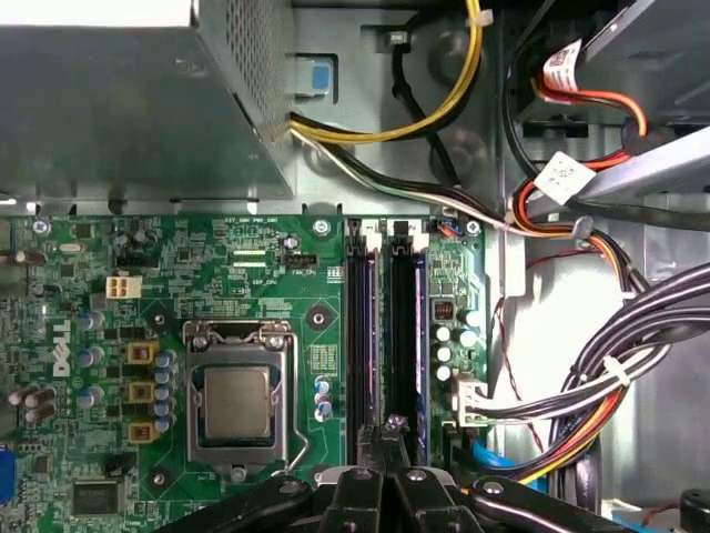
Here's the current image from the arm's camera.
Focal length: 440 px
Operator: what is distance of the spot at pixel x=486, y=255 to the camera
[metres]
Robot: 0.222 metres
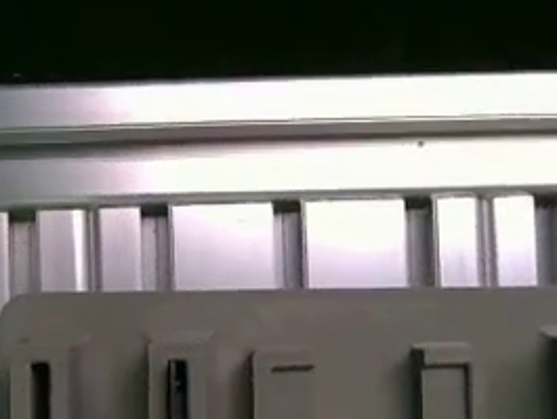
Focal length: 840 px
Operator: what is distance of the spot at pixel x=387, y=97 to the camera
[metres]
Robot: 0.259 metres
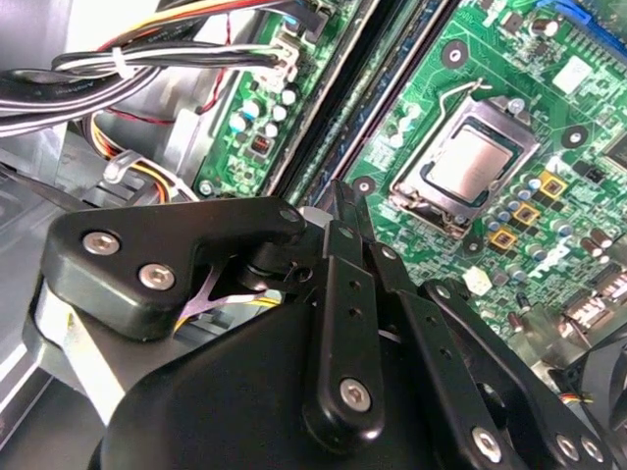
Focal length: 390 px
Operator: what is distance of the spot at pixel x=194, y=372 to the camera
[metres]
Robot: 0.063 metres
